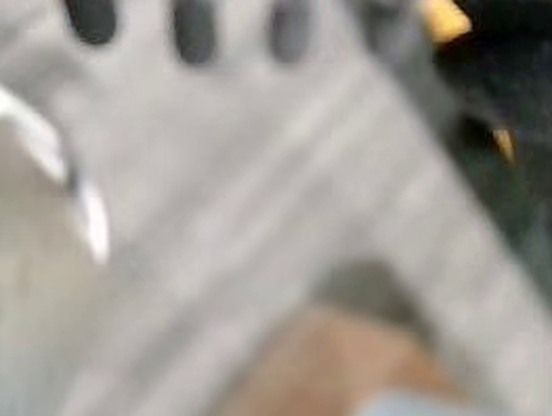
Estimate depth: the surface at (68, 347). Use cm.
The depth is 13.0 cm.

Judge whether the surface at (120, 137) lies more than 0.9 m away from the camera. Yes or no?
no

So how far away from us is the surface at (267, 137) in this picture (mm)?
678 mm.

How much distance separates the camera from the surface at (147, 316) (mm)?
Looks like 621 mm.

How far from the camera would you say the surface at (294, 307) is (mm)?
Roughly 692 mm from the viewpoint.

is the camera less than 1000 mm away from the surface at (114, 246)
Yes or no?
yes

